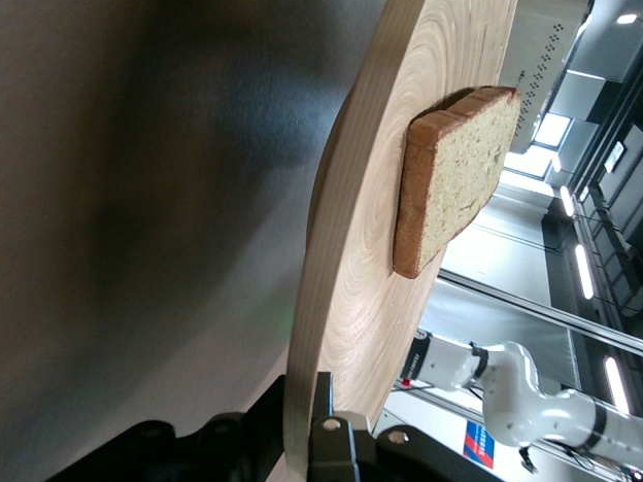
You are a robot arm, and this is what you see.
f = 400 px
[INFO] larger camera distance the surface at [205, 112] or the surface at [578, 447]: the surface at [578, 447]
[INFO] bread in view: YES
